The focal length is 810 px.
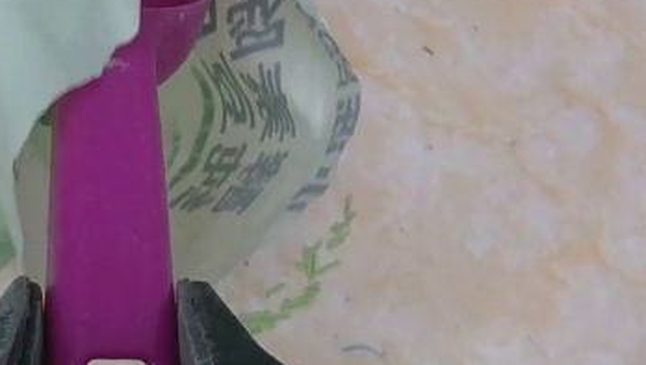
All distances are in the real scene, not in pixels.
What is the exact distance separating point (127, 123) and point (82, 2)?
0.097 ft

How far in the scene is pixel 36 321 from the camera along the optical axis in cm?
11.7

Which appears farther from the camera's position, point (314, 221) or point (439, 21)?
point (439, 21)

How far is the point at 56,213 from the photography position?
0.452 ft

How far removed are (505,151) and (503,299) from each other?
77mm

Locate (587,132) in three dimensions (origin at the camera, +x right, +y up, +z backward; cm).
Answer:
(13.2, 2.6, -45.4)

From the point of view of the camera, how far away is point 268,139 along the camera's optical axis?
0.214m

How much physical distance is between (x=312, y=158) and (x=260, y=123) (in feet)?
0.054

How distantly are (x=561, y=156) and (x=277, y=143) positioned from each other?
264 mm

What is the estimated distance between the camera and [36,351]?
11.0 cm

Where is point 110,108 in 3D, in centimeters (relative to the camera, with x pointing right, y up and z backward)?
(-4.2, 1.5, -15.5)

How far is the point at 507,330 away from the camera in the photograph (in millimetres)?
399

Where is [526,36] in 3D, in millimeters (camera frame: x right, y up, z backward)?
(104, 78, -461)

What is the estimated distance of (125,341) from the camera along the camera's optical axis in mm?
124

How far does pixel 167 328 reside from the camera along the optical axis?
0.421ft

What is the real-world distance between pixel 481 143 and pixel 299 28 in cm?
23.7

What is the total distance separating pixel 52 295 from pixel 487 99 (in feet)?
1.118

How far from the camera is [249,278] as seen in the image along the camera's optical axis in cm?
35.9

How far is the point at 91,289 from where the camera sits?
0.128 m

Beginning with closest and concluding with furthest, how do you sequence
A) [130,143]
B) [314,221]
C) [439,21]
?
[130,143] < [314,221] < [439,21]

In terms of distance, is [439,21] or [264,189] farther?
[439,21]

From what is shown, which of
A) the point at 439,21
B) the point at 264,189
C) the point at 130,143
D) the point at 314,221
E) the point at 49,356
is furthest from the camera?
the point at 439,21
